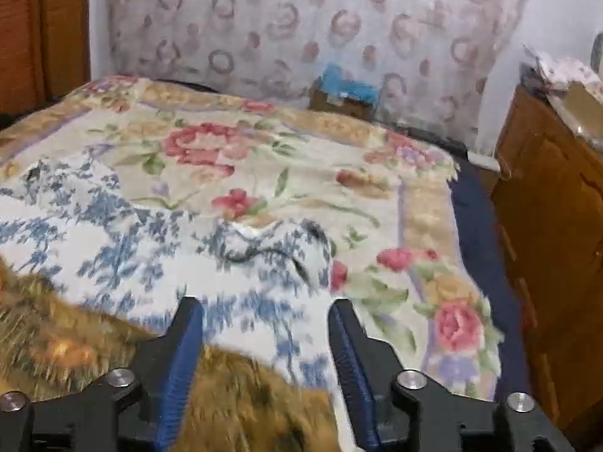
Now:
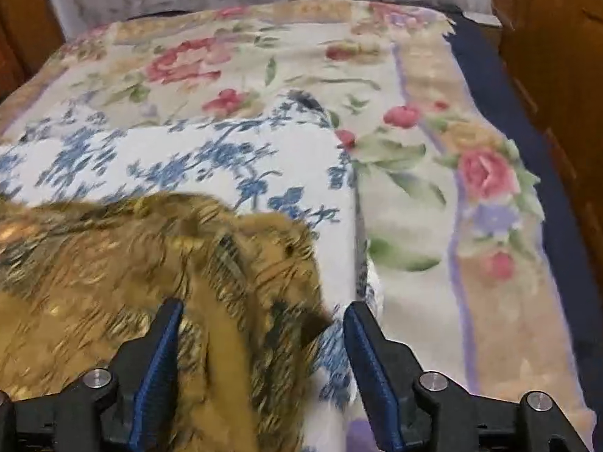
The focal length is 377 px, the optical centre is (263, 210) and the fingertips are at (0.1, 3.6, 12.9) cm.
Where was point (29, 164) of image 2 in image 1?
[69, 245]
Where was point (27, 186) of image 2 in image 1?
[67, 271]
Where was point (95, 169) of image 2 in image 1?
[143, 283]
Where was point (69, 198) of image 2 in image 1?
[114, 305]
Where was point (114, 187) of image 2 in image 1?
[160, 310]
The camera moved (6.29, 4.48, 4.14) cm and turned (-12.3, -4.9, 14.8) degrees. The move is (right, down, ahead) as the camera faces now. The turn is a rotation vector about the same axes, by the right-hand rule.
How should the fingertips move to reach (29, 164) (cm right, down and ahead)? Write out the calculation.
Match in image 1: (69, 245)
Lens distortion: too large to triangulate
Depth by eye ≈ 28.1 cm
Right of the camera ≈ -20.5 cm
Down from the camera ≈ -4.0 cm
Offset = (right, down, depth) - fingertips = (-20.5, -4.0, 28.1) - (0.1, 3.6, 12.9) = (-20.6, -7.6, 15.2) cm
If I closed now, would that point be between the fingertips? no
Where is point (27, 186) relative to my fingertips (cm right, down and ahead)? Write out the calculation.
Match in image 1: (67, 271)
Lens distortion: too large to triangulate
Depth by eye ≈ 26.1 cm
Right of the camera ≈ -19.2 cm
Down from the camera ≈ -1.9 cm
Offset = (right, down, depth) - fingertips = (-19.2, -1.9, 26.1) - (0.1, 3.6, 12.9) = (-19.3, -5.5, 13.2) cm
If I closed now, would that point be between the fingertips? no
